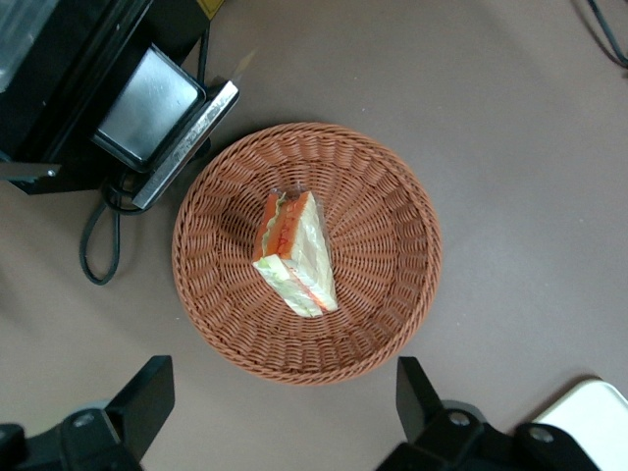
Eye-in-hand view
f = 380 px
Fingertips to the sandwich located at (294, 255): how far? About 0.173 metres.
